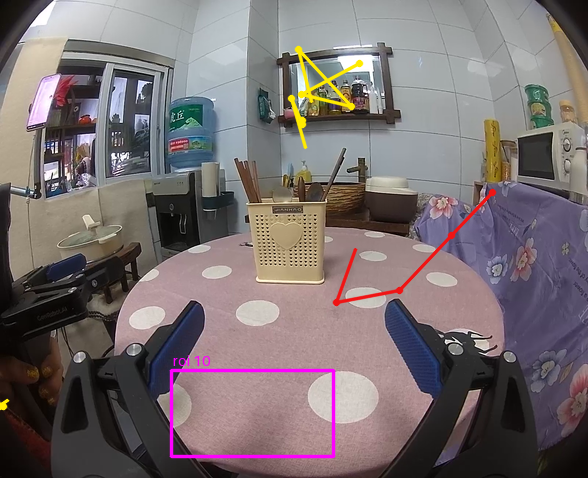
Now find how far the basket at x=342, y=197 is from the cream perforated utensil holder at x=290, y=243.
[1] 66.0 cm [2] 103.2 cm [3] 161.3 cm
[1]
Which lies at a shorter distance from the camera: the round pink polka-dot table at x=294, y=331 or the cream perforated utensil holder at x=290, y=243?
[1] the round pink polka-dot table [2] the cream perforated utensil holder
[1]
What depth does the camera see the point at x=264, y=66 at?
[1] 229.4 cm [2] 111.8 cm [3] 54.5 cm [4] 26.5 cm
[2]
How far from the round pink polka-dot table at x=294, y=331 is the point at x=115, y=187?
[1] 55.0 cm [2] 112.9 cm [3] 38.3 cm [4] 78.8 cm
[2]
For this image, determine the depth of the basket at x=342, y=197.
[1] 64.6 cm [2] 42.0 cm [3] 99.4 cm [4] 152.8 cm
[3]
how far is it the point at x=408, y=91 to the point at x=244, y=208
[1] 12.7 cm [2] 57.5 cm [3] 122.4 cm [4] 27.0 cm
[3]
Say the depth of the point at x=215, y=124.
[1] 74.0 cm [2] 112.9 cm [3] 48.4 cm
[2]
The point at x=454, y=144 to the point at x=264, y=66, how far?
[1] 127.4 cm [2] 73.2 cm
[1]
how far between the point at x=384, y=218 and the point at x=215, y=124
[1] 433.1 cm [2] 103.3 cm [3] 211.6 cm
[2]
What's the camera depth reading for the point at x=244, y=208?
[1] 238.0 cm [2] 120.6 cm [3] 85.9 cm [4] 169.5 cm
[2]
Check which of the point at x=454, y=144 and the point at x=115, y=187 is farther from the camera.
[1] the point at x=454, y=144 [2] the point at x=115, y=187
[1]
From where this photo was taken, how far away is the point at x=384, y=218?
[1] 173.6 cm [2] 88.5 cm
[2]
